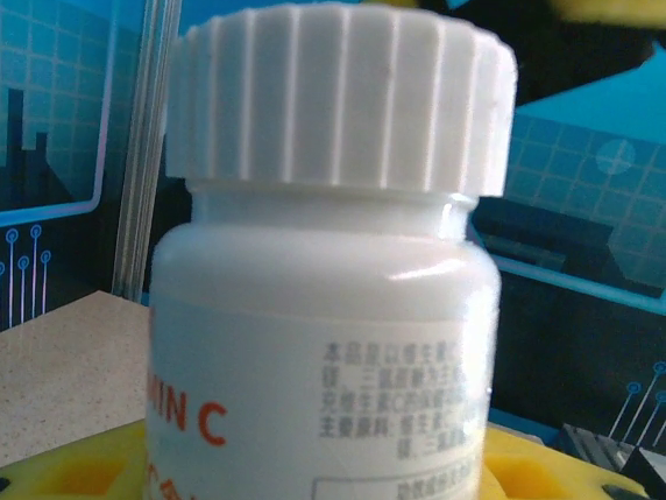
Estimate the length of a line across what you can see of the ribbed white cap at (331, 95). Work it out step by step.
Physical span ≈ 3.9 cm
Endpoints: (170, 86), (514, 107)
Span in pixels = √((514 - 170)² + (107 - 86)²) = 345 px
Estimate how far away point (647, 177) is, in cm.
56.9
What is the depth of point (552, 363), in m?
0.644
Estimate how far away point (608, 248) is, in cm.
59.7
